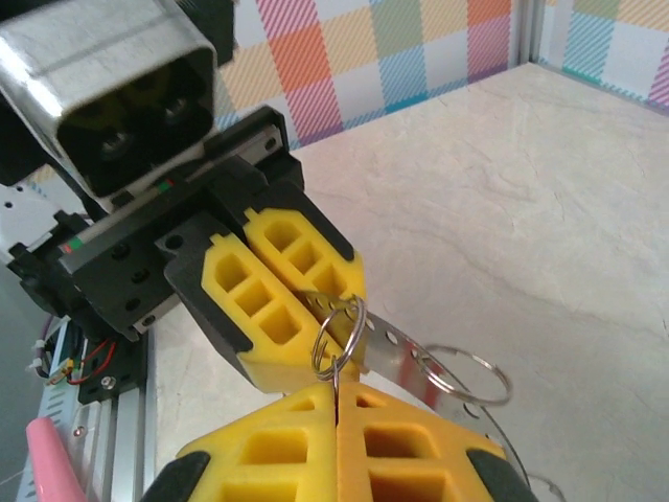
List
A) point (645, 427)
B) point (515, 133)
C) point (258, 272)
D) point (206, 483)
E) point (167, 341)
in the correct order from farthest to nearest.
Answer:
point (515, 133) → point (167, 341) → point (645, 427) → point (258, 272) → point (206, 483)

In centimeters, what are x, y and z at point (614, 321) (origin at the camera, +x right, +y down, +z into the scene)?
(24.7, 6.0, 35.4)

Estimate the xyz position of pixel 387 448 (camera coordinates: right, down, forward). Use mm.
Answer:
(10, 35, 73)

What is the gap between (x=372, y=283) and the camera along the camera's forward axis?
1.473 ft

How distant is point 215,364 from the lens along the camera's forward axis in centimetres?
41.8

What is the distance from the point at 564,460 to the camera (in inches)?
11.38

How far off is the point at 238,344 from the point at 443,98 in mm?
696

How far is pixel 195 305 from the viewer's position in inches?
4.94

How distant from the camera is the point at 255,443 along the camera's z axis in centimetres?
7.1

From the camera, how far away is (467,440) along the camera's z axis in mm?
65

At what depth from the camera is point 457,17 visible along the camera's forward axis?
0.711 metres

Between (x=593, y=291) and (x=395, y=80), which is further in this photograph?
(x=395, y=80)

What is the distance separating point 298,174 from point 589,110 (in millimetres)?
587

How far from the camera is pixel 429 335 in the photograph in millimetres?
387

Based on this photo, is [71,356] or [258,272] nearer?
[258,272]

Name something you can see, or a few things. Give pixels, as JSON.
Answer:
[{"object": "band", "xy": [402, 354]}]

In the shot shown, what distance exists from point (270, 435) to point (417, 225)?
1.471ft

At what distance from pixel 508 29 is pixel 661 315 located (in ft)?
2.033
